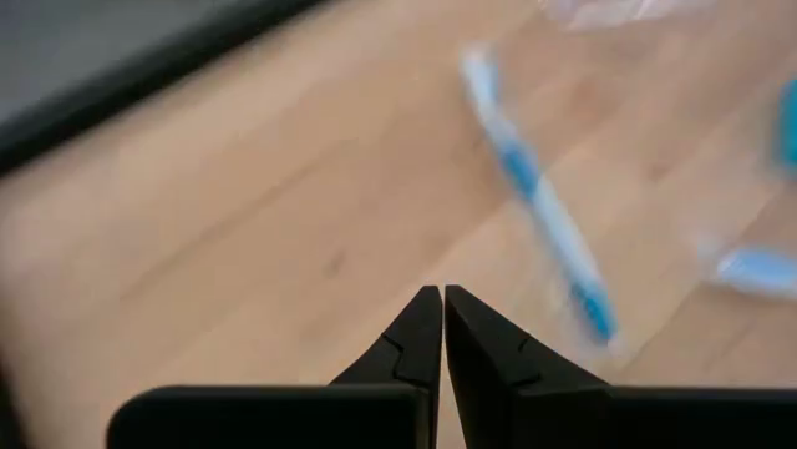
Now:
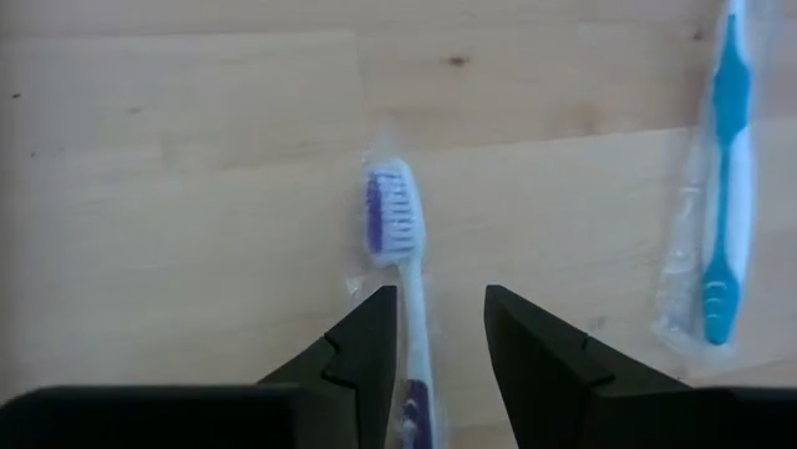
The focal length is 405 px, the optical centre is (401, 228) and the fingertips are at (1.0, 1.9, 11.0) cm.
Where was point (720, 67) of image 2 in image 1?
[505, 152]
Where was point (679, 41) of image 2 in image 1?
[461, 156]
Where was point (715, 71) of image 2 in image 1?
[500, 157]
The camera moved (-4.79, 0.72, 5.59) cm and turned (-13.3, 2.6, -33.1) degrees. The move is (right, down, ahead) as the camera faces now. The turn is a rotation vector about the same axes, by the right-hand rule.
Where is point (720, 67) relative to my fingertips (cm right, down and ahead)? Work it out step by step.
Same point in image 1: (505, 152)
Lens distortion: small
With the camera's turn undone = (505, 152) rotated by (13.3, -2.6, 33.1) degrees = (544, 125)
Shift in x = 544 - 720 = -176 px
Pixels from centre = 544 - 401 = 143 px
Depth = (focal length × move right - pixels from centre × move ahead) / shift = (405 × (-4.79) - 143 × 5.59) / (-176) = (-1939.95 - 799.37) / (-176) = -2739.32 / (-176) = 15.6 cm
Right of the camera ≈ 12.5 cm
Down from the camera ≈ -6.3 cm
From the fingertips = (right, down, depth) - fingertips = (12.5, -6.3, 15.6) - (1.0, 1.9, 11.0) = (11.5, -8.2, 4.6) cm
Between the fingers? no
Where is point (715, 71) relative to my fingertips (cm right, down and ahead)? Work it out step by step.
Same point in image 1: (500, 157)
Lens distortion: small
With the camera's turn undone = (500, 157) rotated by (13.3, -2.6, 33.1) degrees = (537, 126)
Shift in x = 537 - 715 = -178 px
Pixels from centre = 537 - 401 = 136 px
Depth = (focal length × move right - pixels from centre × move ahead) / shift = (405 × (-4.79) - 136 × 5.59) / (-178) = (-1939.95 - 760.24) / (-178) = -2700.19 / (-178) = 15.2 cm
Right of the camera ≈ 12.0 cm
Down from the camera ≈ -6.0 cm
From the fingertips = (right, down, depth) - fingertips = (12.0, -6.0, 15.2) - (1.0, 1.9, 11.0) = (11.0, -7.9, 4.2) cm
Between the fingers? no
